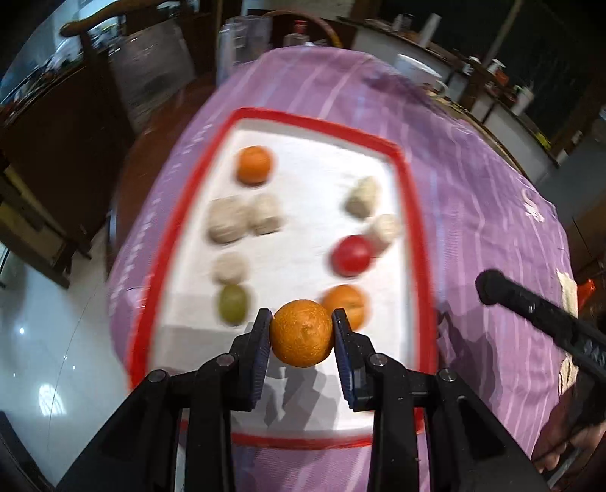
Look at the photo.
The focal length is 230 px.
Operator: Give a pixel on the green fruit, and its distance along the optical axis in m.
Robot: (232,303), 0.144 m
